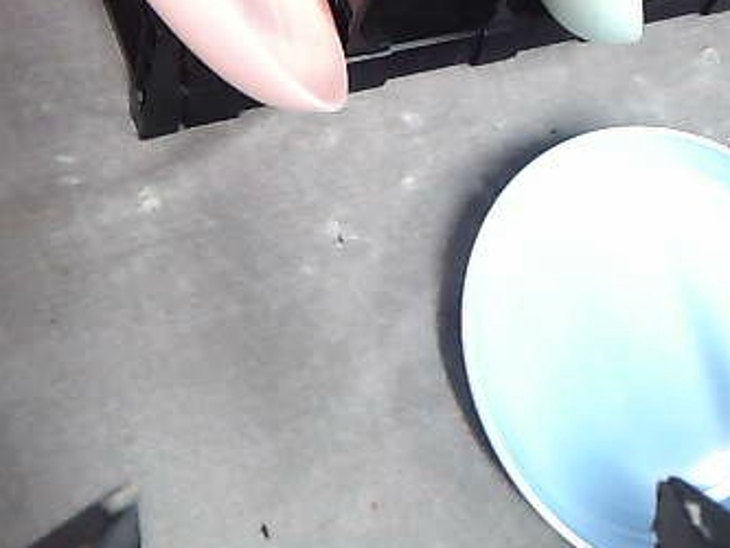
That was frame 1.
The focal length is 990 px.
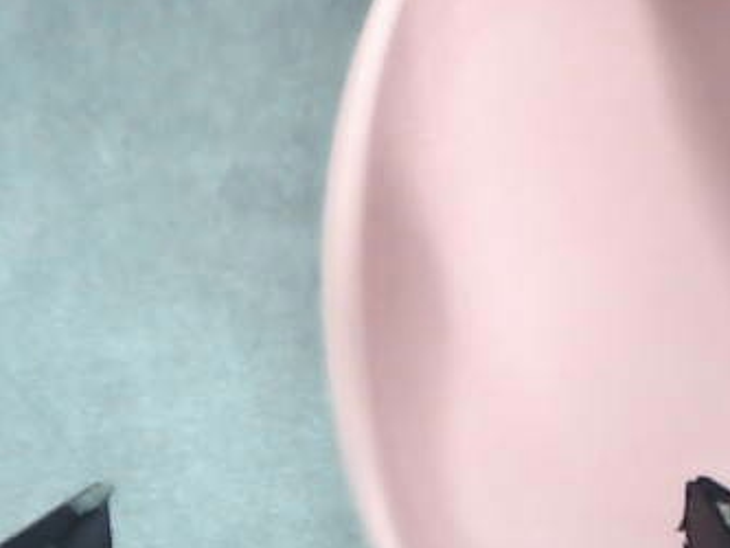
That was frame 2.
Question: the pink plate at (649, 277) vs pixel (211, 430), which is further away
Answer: pixel (211, 430)

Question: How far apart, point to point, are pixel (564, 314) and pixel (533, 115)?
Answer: 4.5 centimetres

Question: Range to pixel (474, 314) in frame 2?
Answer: 20.2 centimetres

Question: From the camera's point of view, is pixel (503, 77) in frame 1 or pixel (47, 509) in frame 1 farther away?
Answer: pixel (503, 77) in frame 1

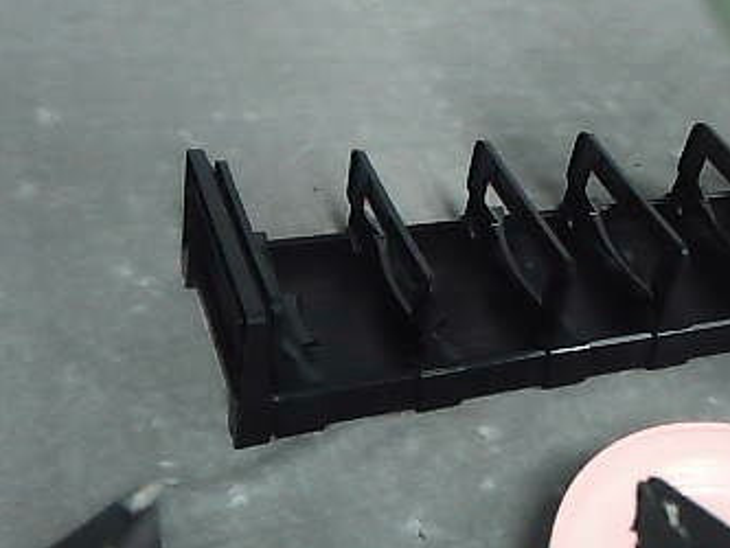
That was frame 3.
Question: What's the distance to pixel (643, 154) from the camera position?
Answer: 66.8 centimetres

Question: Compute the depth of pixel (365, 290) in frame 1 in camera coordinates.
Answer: 41.2 centimetres

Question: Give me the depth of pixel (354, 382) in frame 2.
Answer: 15.1 centimetres

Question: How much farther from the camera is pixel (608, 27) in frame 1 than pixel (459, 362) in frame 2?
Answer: 19.0 centimetres

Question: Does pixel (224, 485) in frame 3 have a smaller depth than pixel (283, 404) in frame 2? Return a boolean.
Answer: false

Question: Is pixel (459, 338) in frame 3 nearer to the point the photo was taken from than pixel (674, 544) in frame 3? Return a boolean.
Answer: false

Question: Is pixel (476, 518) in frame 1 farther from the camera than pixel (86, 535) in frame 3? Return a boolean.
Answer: true

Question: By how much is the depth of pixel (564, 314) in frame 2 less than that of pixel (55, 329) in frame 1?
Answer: 15.4 centimetres

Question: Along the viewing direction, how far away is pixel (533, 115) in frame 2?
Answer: 21.9 centimetres

